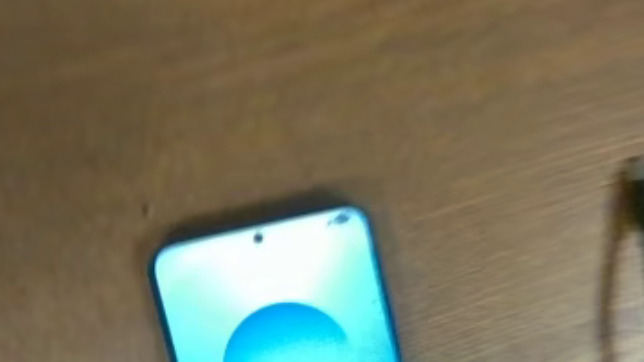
(1) Along the viewing direction, how far away is the spot at x=258, y=227 in inches? Just the number.
Solution: 7.7
(2) Judging from the image, how far is the spot at x=599, y=101 from the spot at x=258, y=227 in inches? Just the number.
Solution: 5.1
(3) Does the spot at x=599, y=222 sit beyond the 5.5 inches mark from the camera? Return a boolean.
Solution: true
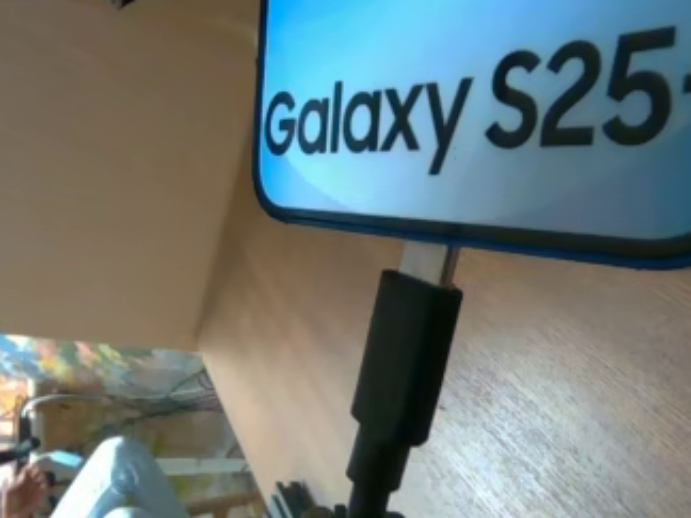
(4) Along the viewing direction, how far away is the spot at x=184, y=408 in inches? Just the number.
Solution: 107.5
(5) Judging from the image, how far is the spot at x=210, y=337 from the spot at x=491, y=60 in inches? Just the number.
Solution: 31.9
(6) Does the spot at x=210, y=337 sit beyond the 20 inches mark from the camera? Return a boolean.
Solution: true
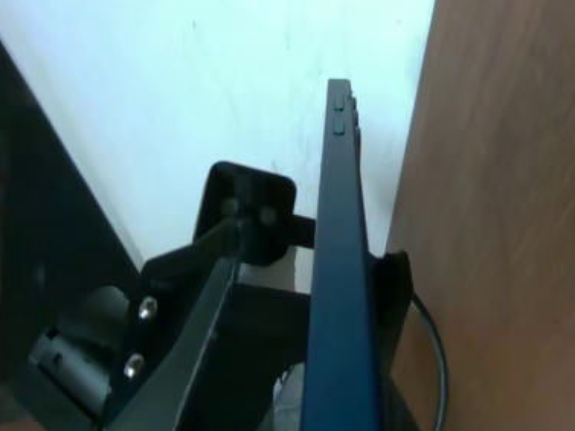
(7) Along the viewing direction, how far away is the spot at x=208, y=43 in inches? Just the number.
Solution: 18.1
(8) Judging from the image, how far is the spot at x=119, y=37 from the spot at x=562, y=189 in inches? Just the number.
Solution: 14.9
(9) Does the spot at x=574, y=306 sit beyond the 20 inches mark from the camera? Return a boolean.
Solution: false
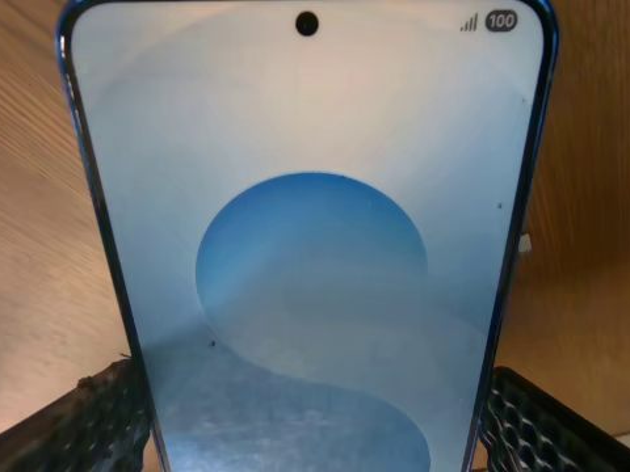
(10) Along the viewing direction, how far away is the spot at x=46, y=74 in inches? Just the number.
Solution: 4.8
(11) Judging from the image, how far is the spot at x=169, y=302 from the spot at x=629, y=277 in inches? Just the number.
Solution: 9.3
(12) Does the spot at x=629, y=277 sit beyond the 20 inches mark from the camera? Return a boolean.
Solution: false
